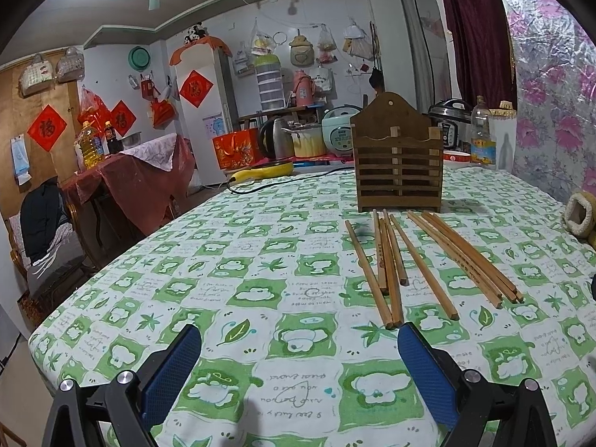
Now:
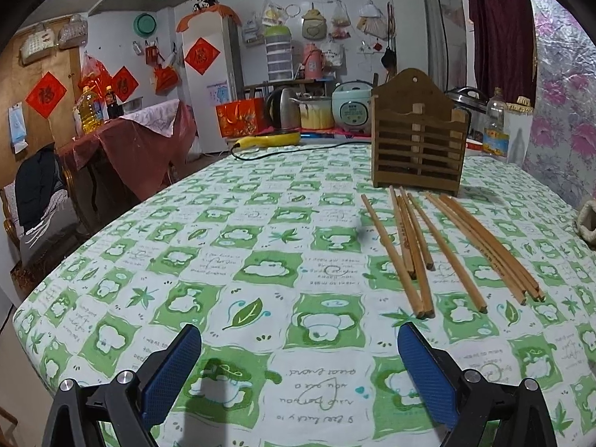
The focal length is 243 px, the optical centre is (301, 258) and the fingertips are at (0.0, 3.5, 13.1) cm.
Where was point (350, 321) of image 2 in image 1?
[323, 334]
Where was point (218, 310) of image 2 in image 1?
[213, 330]
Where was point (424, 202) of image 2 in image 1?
[405, 222]
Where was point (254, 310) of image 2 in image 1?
[242, 329]
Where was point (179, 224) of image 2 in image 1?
[180, 258]
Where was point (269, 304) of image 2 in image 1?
[255, 324]
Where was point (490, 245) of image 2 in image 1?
[467, 256]
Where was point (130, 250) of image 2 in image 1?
[137, 282]
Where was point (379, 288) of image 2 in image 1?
[353, 305]
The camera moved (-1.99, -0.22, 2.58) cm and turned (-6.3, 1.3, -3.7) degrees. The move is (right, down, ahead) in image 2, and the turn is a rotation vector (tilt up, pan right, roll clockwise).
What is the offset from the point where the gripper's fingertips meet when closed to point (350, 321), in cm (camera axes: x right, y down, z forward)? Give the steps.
Match in image 1: (323, 334)
Lens distortion: small
Without the rotation = (323, 334) rotated by (6.3, -1.3, 3.7) degrees = (313, 306)
Shift in x = 313 - 350 = -37 px
Pixels from centre = 313 - 301 = 12 px
Depth = (focal length * move right - pixels from centre * move ahead) / shift = (243 * (-1.99) - 12 * 2.58) / (-37) = (-483.57 - 30.96) / (-37) = -514.53 / (-37) = 13.9 cm
Right of the camera = (x - centre x) * depth / focal length = (350 - 301) * 13.9 / 243 = 2.8 cm
Down from the camera = (y - centre y) * depth / focal length = (321 - 258) * 13.9 / 243 = 3.6 cm
From the fingertips = (right, down, depth) - fingertips = (2.8, 3.6, 13.9) - (0.0, 3.5, 13.1) = (2.8, 0.1, 0.8) cm
Between the fingers? maybe
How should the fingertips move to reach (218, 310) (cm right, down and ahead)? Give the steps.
Match in image 1: (213, 330)
Lens distortion: too large to triangulate
Depth by eye: about 14.6 cm
Right of the camera: about -5.3 cm
Down from the camera: about 3.3 cm
From the fingertips = (right, down, depth) - fingertips = (-5.3, 3.3, 14.6) - (0.0, 3.5, 13.1) = (-5.3, -0.2, 1.5) cm
Between the fingers? no
